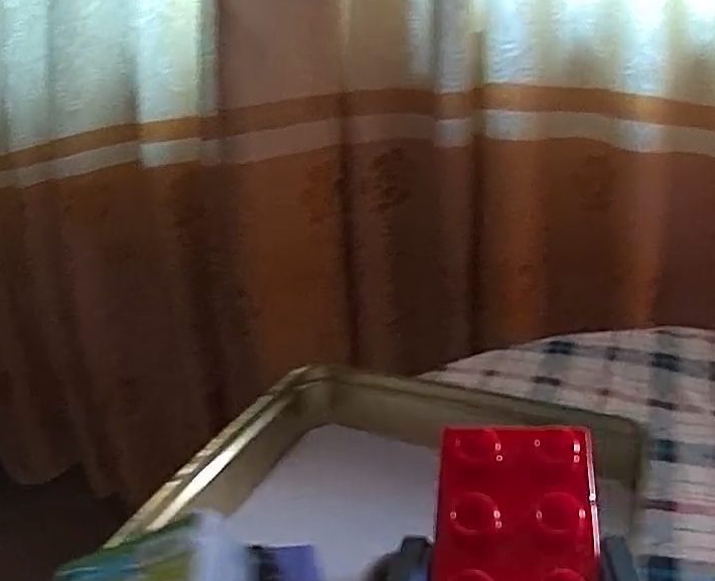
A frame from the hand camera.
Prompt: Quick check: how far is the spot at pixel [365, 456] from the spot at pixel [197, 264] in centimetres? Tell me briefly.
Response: 61.2 cm or so.

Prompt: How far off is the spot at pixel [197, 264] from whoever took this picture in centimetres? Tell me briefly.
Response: Around 88.2 cm.

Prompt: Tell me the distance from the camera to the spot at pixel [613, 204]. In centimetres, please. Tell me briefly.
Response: 66.9 cm from the camera.

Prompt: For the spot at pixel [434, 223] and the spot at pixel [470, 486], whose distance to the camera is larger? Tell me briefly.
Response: the spot at pixel [434, 223]

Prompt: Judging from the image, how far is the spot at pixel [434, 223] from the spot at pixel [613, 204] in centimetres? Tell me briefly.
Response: Best guess: 21.7 cm.

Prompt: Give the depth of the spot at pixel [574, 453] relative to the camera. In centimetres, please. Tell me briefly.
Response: Approximately 11.2 cm.

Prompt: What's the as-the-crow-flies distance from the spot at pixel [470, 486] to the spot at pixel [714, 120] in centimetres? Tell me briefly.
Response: Roughly 67.2 cm.

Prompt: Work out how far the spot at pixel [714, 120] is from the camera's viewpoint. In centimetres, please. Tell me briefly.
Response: It's about 61.0 cm away.

